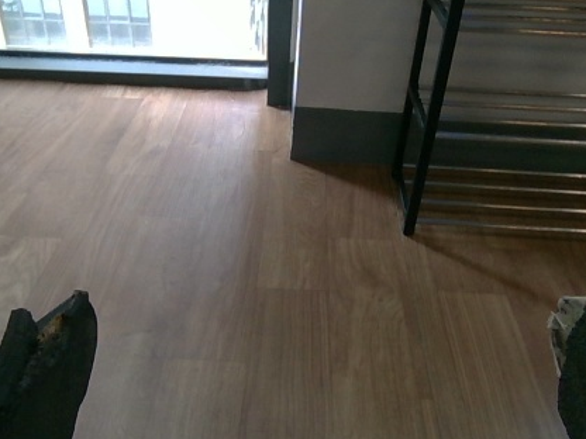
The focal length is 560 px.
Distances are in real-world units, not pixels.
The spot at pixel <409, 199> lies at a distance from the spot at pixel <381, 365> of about 12.4 in.
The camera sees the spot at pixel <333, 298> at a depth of 31.7 in.
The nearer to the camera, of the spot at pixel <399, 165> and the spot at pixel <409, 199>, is the spot at pixel <409, 199>.
